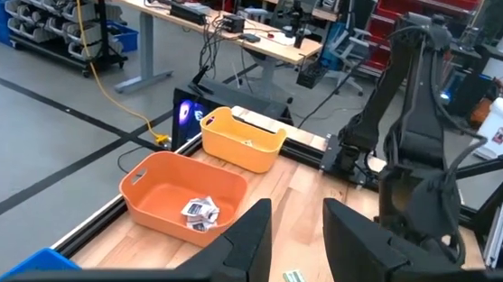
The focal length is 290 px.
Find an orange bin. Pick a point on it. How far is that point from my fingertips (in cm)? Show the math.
Where the fingertips would meet: pixel (299, 213), depth ~ 11.0 cm
Orange bin: pixel (171, 179), depth ~ 60.5 cm
Forward = object depth - fingertip depth = 60.5 - 11.0 = 49.5 cm
Right of the fingertips ~ -22.0 cm
Down from the fingertips ~ 1.6 cm
Straight-line distance = sqrt(forward**2 + right**2 + down**2) = sqrt(49.5**2 + (-22.0)**2 + 1.6**2) = 54.2 cm
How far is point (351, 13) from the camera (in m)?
3.568
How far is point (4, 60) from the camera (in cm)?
252.2
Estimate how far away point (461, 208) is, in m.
0.768
